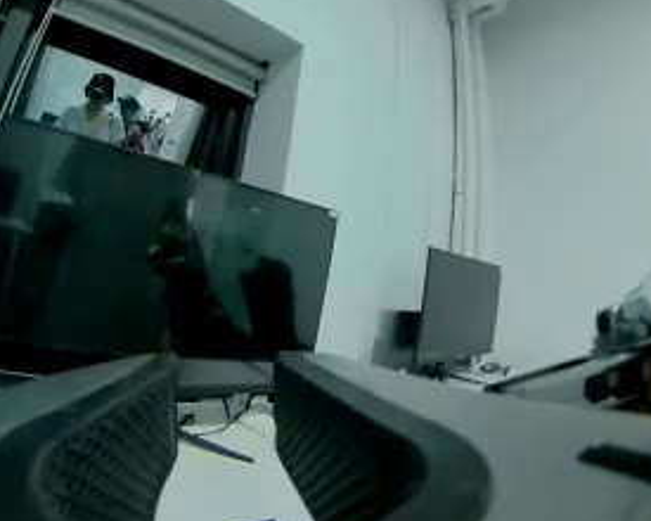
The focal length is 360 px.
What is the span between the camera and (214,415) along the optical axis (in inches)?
28.48

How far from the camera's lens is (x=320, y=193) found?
107.2cm

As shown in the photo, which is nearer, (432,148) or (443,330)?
(443,330)

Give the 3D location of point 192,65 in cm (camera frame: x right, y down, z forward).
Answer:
(-38.9, -59.6, 92.6)

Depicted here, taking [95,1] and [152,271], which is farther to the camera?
[95,1]

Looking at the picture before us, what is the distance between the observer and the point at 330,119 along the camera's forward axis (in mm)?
1082

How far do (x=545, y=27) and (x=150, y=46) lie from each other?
1.987m

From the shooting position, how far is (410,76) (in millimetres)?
1444

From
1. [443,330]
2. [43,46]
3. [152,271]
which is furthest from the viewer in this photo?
[443,330]

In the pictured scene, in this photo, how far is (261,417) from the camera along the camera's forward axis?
72.3 cm

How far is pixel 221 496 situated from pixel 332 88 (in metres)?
1.096

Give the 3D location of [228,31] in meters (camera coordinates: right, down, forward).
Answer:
(-0.268, -0.686, 0.901)

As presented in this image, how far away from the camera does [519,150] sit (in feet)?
5.611

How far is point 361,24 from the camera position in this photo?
3.918 feet

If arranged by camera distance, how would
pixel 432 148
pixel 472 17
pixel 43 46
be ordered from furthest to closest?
pixel 472 17 → pixel 432 148 → pixel 43 46

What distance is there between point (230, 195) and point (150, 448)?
496 mm

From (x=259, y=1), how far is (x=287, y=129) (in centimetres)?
39.9

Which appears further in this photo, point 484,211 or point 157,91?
point 484,211

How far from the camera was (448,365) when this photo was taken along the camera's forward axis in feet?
4.515

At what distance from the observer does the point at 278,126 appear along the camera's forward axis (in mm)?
1015

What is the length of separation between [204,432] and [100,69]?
99.5 cm

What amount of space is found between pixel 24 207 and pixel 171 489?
0.436 metres

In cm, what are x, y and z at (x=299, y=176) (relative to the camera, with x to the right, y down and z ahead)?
(-6.9, -23.7, 100.4)
